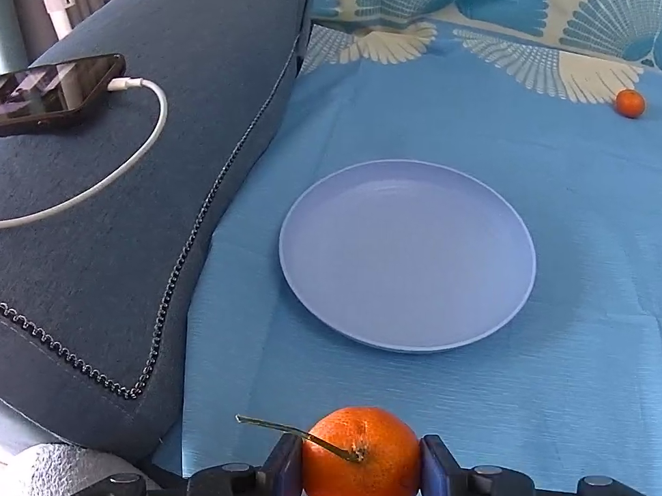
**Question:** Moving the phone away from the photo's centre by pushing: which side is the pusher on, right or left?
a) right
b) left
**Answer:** a) right

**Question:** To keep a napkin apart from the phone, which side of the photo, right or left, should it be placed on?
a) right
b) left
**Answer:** a) right

